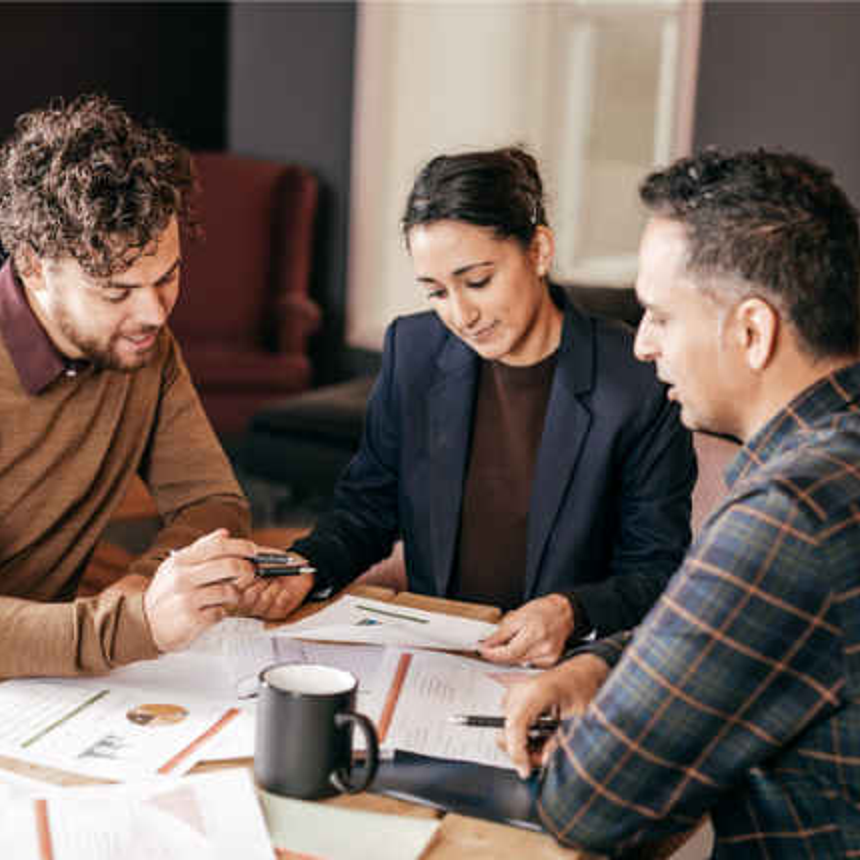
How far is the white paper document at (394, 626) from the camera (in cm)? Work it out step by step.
Edges: (265, 630), (480, 645)
True size ≈ 28.7 cm
Apparent size = sqrt((480 - 265)^2 + (645 - 630)^2) = 216 px
Focal length ≈ 1230 px
Depth = focal length * true size / apparent size = 1230 * 28.7 / 216 = 163.4 cm
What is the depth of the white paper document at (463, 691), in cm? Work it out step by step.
Edges: (384, 658), (536, 674)
True size ≈ 17.6 cm
Apparent size = sqrt((536 - 384)^2 + (674 - 658)^2) = 153 px
Depth = focal length * true size / apparent size = 1230 * 17.6 / 153 = 141.5 cm
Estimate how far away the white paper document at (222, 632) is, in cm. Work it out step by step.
Edges: (190, 653), (252, 618)
True size ≈ 9.4 cm
Apparent size = sqrt((252 - 190)^2 + (653 - 618)^2) = 71 px
Depth = focal length * true size / apparent size = 1230 * 9.4 / 71 = 162.8 cm
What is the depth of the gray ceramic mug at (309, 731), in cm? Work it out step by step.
Edges: (316, 664), (316, 799)
True size ≈ 12.9 cm
Apparent size = 799 - 664 = 135 px
Depth = focal length * true size / apparent size = 1230 * 12.9 / 135 = 117.5 cm
